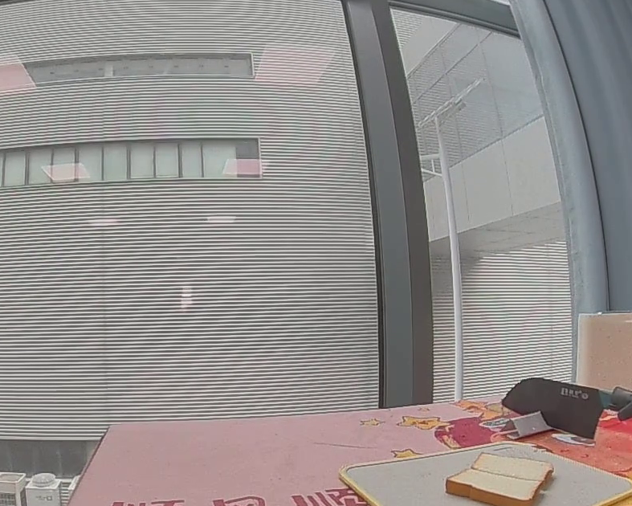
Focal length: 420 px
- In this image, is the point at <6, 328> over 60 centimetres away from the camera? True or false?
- True.
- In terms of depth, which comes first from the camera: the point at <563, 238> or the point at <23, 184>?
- The point at <23, 184>.
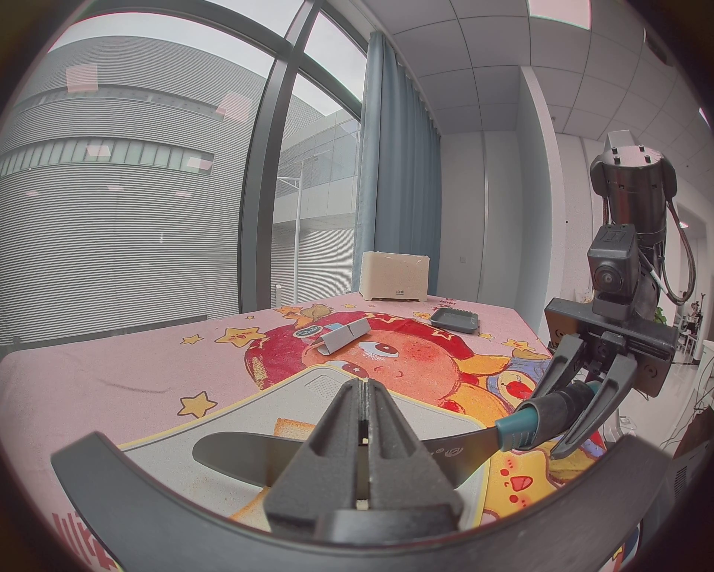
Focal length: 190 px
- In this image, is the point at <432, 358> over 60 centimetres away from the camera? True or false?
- False.
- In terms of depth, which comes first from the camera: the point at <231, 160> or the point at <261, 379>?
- The point at <261, 379>.
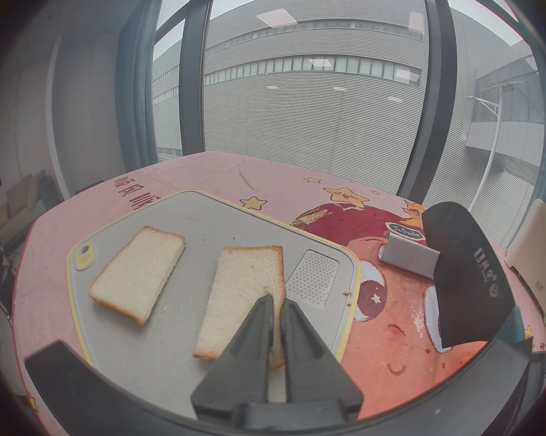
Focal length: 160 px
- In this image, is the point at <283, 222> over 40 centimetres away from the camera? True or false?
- False.
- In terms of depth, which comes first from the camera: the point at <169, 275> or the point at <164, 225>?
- The point at <169, 275>.
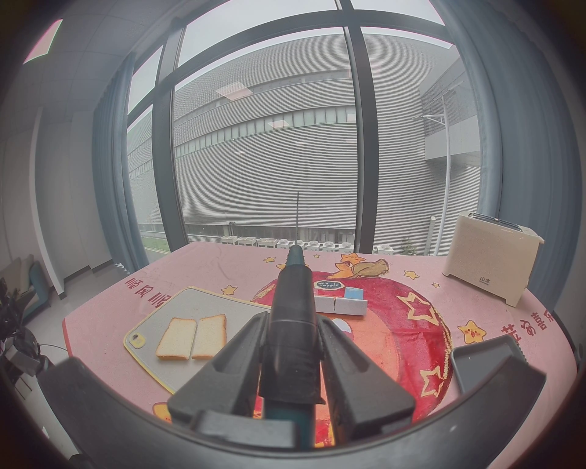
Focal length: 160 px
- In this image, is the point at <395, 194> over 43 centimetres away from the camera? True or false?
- True.
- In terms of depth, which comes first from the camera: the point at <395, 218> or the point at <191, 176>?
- The point at <395, 218>.
